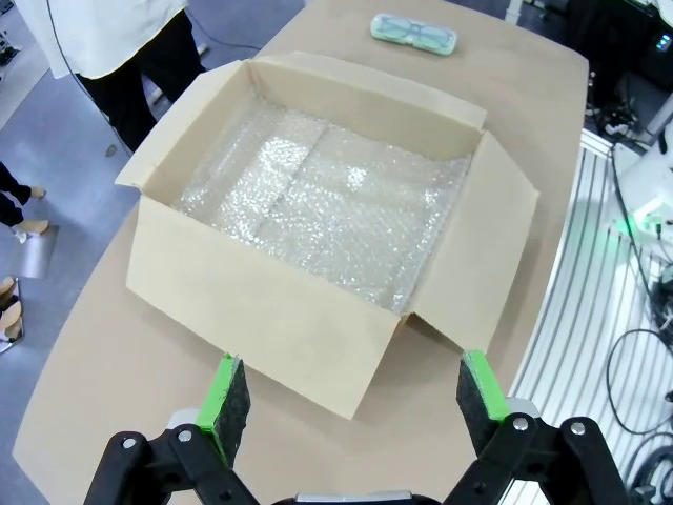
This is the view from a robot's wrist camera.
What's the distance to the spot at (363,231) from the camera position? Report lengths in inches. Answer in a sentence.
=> The spot at (363,231) lies at roughly 19.2 inches from the camera.
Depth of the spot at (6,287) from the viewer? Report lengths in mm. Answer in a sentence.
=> Relative to the camera, the spot at (6,287) sits at a depth of 1430 millimeters.
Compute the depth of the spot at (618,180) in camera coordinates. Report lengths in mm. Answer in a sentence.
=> The camera is separated from the spot at (618,180) by 650 millimeters.
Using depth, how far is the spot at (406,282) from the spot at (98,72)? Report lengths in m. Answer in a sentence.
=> Going straight from the spot at (406,282) to the spot at (98,72) covers 0.867 meters.
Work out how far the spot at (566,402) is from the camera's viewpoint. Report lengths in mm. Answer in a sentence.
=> In camera coordinates, the spot at (566,402) has a depth of 520 millimeters.
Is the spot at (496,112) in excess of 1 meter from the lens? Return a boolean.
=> False
